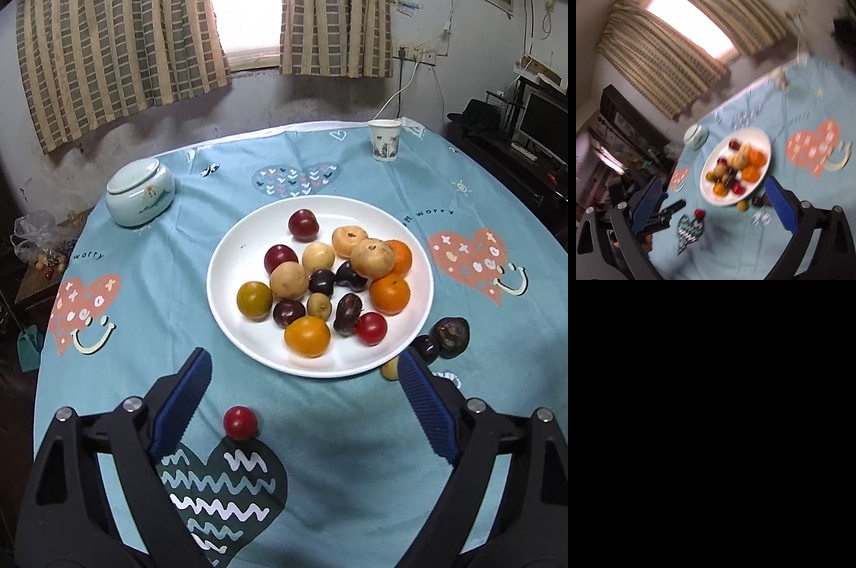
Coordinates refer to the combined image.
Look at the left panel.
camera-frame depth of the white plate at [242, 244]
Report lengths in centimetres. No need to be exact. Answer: 34
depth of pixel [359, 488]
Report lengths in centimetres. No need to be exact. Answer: 17
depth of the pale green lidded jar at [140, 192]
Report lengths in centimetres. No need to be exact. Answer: 38
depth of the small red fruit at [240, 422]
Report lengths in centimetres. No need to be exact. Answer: 21
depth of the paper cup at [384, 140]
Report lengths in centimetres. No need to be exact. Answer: 45
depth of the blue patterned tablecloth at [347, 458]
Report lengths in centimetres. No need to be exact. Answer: 19
